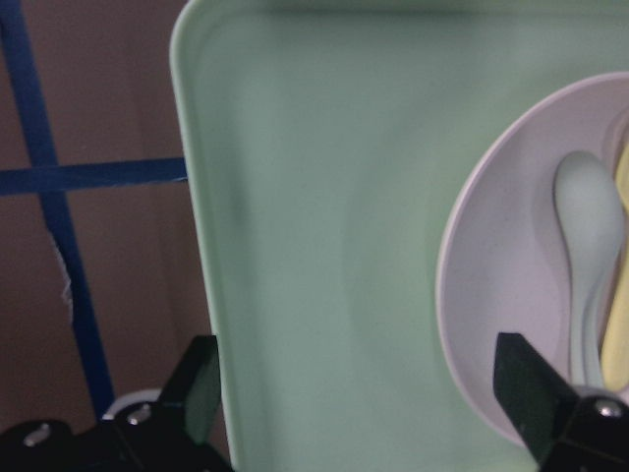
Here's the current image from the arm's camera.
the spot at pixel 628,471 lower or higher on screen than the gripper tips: Lower.
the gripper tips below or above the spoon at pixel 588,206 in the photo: Below.
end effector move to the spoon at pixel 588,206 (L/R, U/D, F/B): 11.6 centimetres right, 3.8 centimetres up, 7.7 centimetres forward.
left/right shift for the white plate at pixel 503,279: 7.9 centimetres right.
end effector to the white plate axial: 7.9 centimetres.
